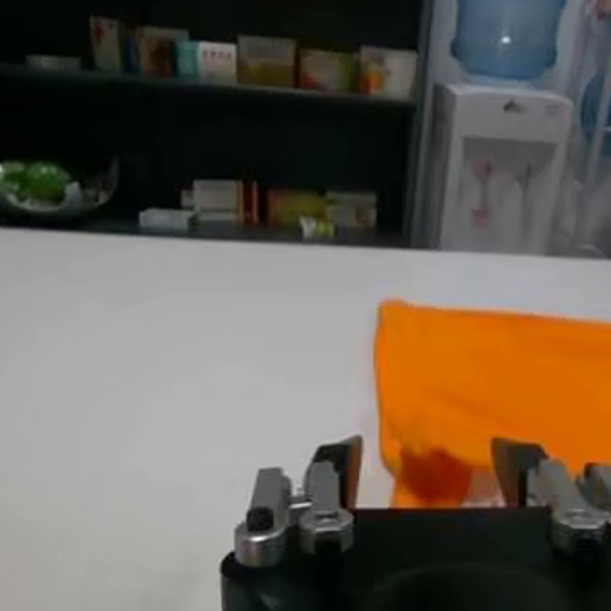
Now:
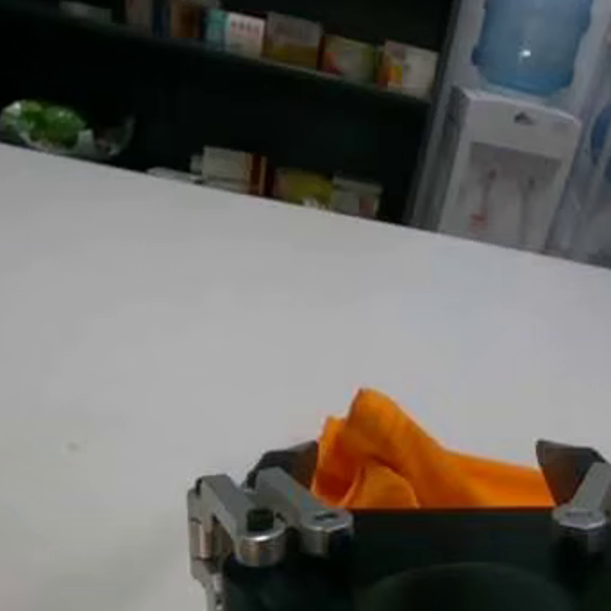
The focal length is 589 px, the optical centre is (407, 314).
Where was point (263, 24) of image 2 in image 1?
[235, 49]
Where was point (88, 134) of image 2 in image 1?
[75, 187]
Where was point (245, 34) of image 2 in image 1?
[218, 62]
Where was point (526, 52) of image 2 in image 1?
[505, 39]
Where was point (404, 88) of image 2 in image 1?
[387, 93]
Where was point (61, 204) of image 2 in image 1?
[71, 287]
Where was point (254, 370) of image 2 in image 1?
hidden
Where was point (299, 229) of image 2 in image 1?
[319, 272]
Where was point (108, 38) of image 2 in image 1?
[80, 86]
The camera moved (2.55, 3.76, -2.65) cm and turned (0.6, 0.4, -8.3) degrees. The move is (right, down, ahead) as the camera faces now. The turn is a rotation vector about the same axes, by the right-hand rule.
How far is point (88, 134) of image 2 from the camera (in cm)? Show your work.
In image 1: (75, 187)
Lens distortion: small
Without the rotation = (75, 187) rotated by (-0.6, -0.4, 8.3) degrees = (92, 146)
Shift in y = 146 − 134 = 12 px
Pixels from centre = 146 − 314 = -168 px
Depth = (focal length × move down − pixels from centre × move ahead) / shift = (589 × 3.76 − (-168) × (-2.65)) / 12 = (2214.64 − 445.2) / 12 = 1769.44 / 12 = 147.5 cm
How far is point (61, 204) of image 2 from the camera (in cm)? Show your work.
In image 1: (71, 287)
Lens distortion: small
Without the rotation = (71, 287) rotated by (-0.6, -0.4, 8.3) degrees = (73, 244)
Shift in y = 244 − 204 = 40 px
Pixels from centre = 244 − 314 = -70 px
Depth = (focal length × move down − pixels from centre × move ahead) / shift = (589 × 3.76 − (-70) × (-2.65)) / 40 = (2214.64 − 185.5) / 40 = 2029.14 / 40 = 50.7 cm
